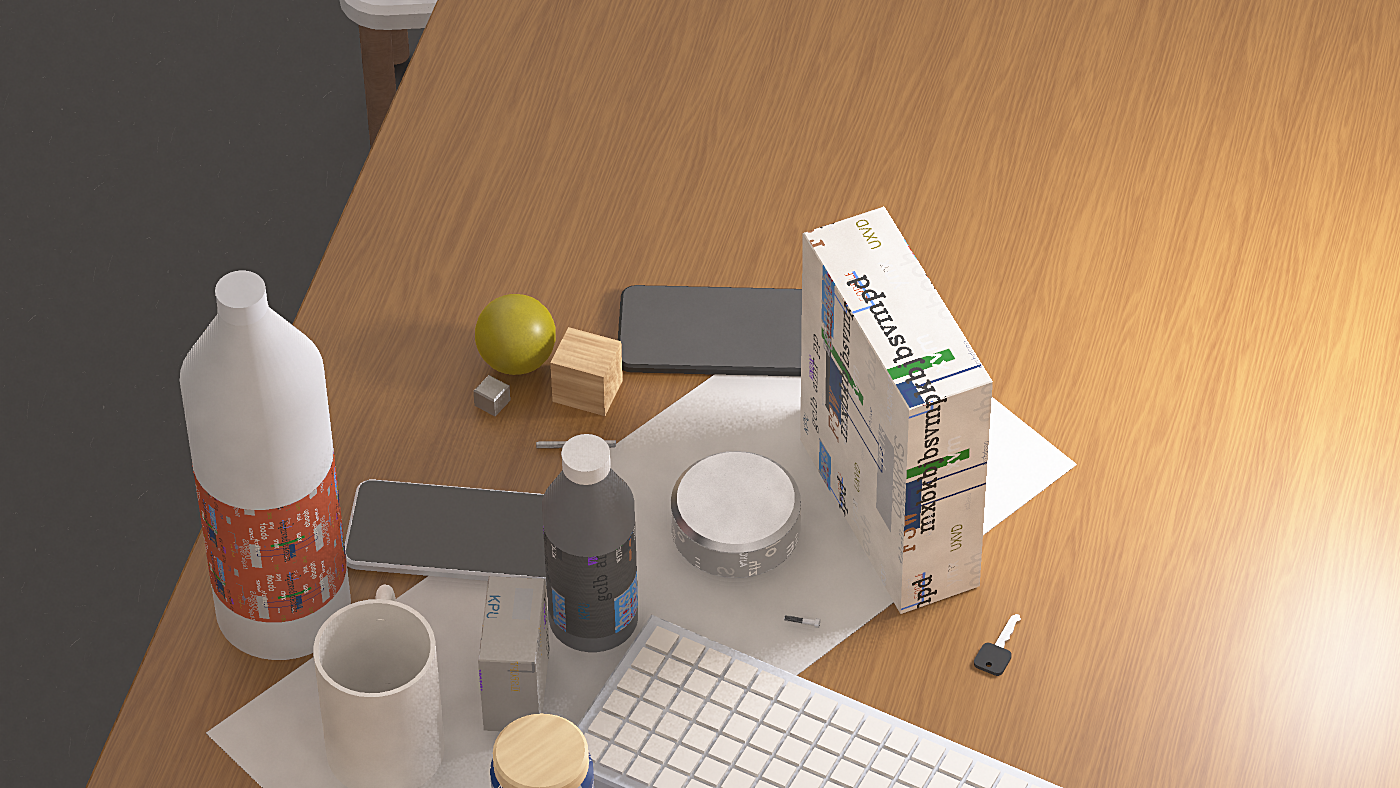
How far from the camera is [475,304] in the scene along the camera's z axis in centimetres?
302.1

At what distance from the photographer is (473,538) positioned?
2.878 m

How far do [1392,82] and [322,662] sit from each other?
0.932 metres

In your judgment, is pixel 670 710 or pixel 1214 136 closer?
pixel 670 710

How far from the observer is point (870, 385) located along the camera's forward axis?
2.746 metres

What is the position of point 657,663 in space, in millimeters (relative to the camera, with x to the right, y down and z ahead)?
(-27, 172, 2800)

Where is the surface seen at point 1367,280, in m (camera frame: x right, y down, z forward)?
(0.460, -0.078, 3.027)

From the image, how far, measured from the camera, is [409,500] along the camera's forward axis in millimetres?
2899

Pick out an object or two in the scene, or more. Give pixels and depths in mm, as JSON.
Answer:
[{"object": "bottle", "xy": [264, 474], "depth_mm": 2682}, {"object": "can", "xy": [735, 514], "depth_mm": 2854}]

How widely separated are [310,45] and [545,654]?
1752mm

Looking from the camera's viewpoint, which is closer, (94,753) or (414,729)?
(414,729)

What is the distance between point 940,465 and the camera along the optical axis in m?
2.741

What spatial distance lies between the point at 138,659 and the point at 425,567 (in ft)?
3.745

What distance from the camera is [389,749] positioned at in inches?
107.00

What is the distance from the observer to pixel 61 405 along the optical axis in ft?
13.589

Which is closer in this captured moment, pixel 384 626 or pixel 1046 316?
pixel 384 626

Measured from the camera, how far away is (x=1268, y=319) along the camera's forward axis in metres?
3.005

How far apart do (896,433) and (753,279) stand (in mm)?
335
